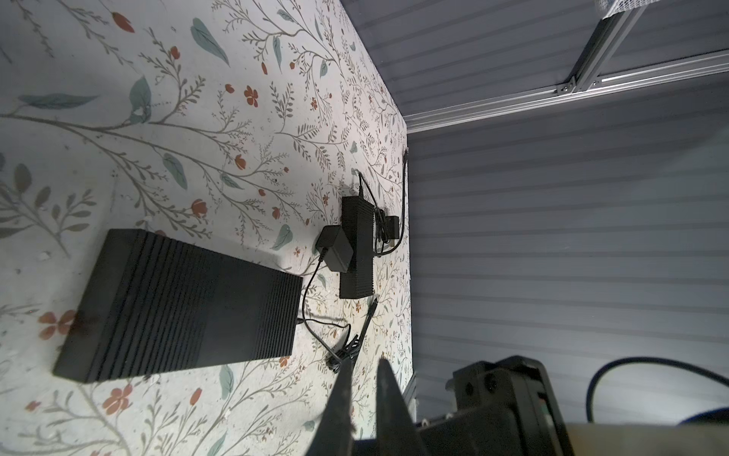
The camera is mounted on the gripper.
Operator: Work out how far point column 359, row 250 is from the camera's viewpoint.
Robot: 37.4 cm
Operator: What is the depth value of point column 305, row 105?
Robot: 30.9 cm
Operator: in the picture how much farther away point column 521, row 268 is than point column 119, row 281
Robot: 57.1 cm
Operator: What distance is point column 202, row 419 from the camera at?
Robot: 17.9 cm
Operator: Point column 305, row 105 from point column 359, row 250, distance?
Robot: 19.2 cm
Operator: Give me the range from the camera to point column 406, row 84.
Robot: 66.1 cm
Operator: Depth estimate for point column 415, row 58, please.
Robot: 57.5 cm
